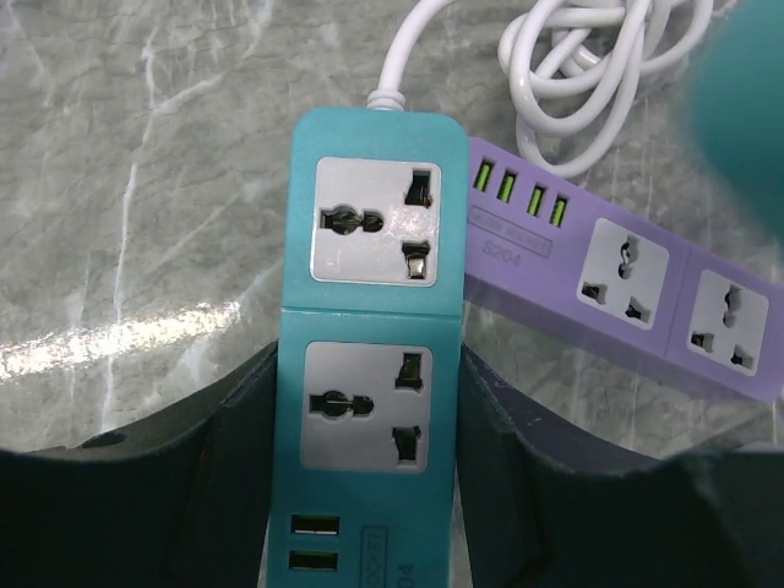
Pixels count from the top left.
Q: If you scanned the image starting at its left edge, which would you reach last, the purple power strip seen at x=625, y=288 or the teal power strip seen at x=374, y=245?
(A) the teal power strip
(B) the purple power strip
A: (B) the purple power strip
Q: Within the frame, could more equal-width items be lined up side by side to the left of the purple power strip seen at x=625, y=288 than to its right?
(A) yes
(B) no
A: (A) yes
